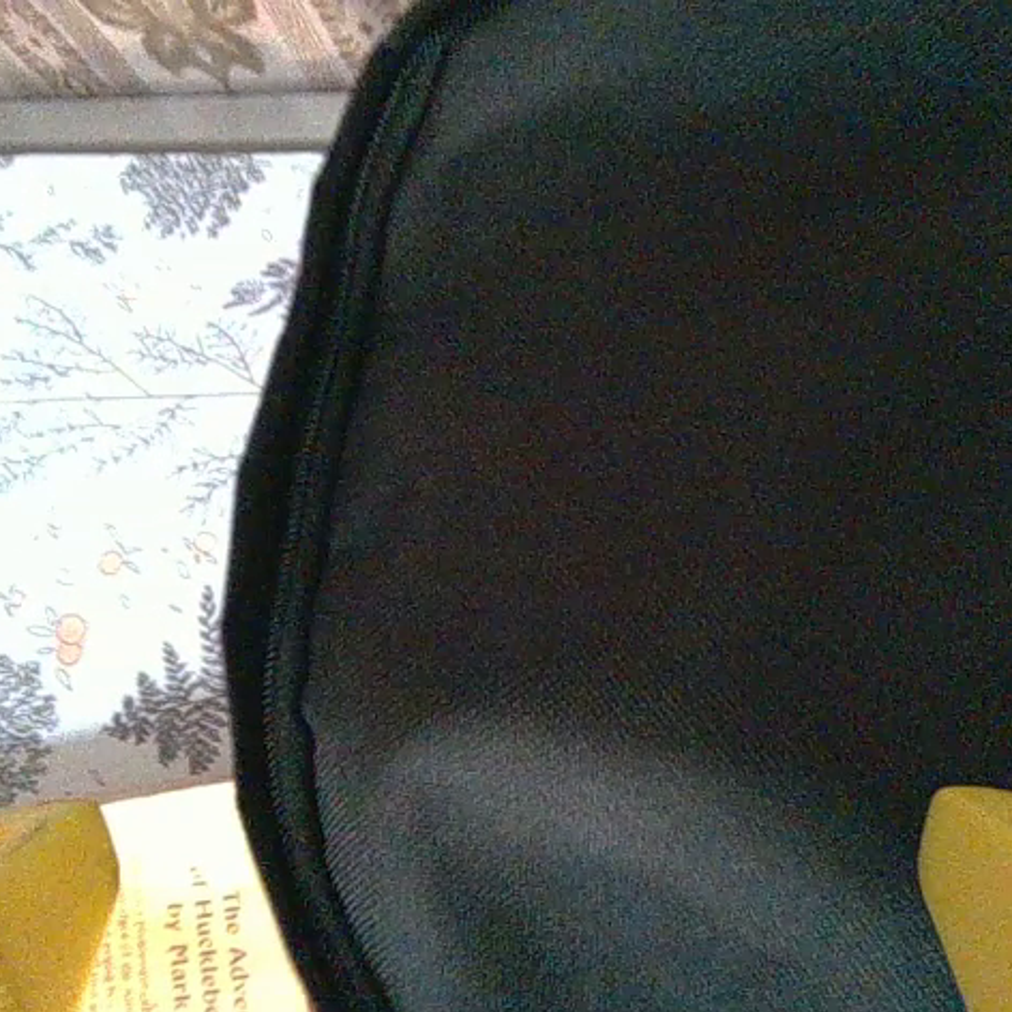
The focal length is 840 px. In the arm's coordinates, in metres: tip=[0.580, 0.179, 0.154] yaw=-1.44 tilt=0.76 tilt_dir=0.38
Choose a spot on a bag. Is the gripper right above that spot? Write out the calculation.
Bag: at (708, 504)
Where the gripper would land: (565, 816)
Offset right in the image ~ 0.024 m
Offset up in the image ~ 0.045 m
Image right, in the arm's axes = (cos(yaw), sin(yaw)) = (cos(-1.44), sin(-1.44)) = (0.130, -0.991)
Image up, in the arm's axes = (-sin(yaw), cos(yaw)) = (0.991, 0.130)
Move = offset right * image right + offset up * image up = 0.024 * (0.130, -0.991) + 0.045 * (0.991, 0.130) = (0.048, -0.018) m
Goal = tip + move = (0.580, 0.179) + (0.048, -0.018) = (0.628, 0.161) m
Distance to move = sqrt(0.048**2 + (-0.018)**2) = 0.051 m
Lined up (within 0.02 m)? 0.051 >= 0.02, so no
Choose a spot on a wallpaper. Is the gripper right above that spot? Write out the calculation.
Wallpaper: at (46, 331)
Where the gripper would land: (565, 816)
Offset right in the image ~ -0.198 m
Offset up in the image ~ 0.159 m
Image right, in the arm's axes = (cos(yaw), sin(yaw)) = (cos(-1.44), sin(-1.44)) = (0.130, -0.991)
Image up, in the arm's axes = (-sin(yaw), cos(yaw)) = (0.991, 0.130)
Move = offset right * image right + offset up * image up = -0.198 * (0.130, -0.991) + 0.159 * (0.991, 0.130) = (0.132, 0.217) m
Goal = tip + move = (0.580, 0.179) + (0.132, 0.217) = (0.712, 0.396) m
Distance to move = sqrt(0.132**2 + 0.217**2) = 0.254 m
Lined up (within 0.02 m)? 0.254 >= 0.02, so no
